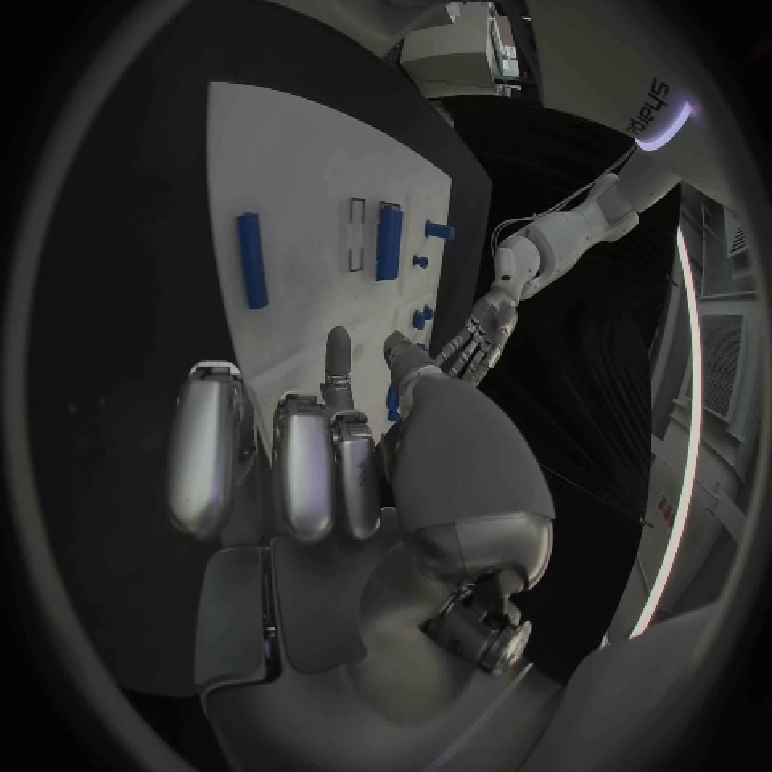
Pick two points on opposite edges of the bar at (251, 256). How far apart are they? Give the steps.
Actual size ≈ 5.1 cm
Edges: (246, 212), (257, 307)
Size in the image = √((257 - 246)² + (307 - 212)²) = 96 px
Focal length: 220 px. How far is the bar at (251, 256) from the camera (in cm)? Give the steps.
Depth = focal length · actual size / size in the image = 220 · 5.1 / 96 = 11.7 cm
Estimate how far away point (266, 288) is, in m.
0.13
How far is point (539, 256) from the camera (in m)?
0.34
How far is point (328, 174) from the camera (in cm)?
14.8
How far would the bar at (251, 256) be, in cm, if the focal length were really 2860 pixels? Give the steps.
Depth = focal length · actual size / size in the image = 2860 · 5.1 / 96 = 151.9 cm
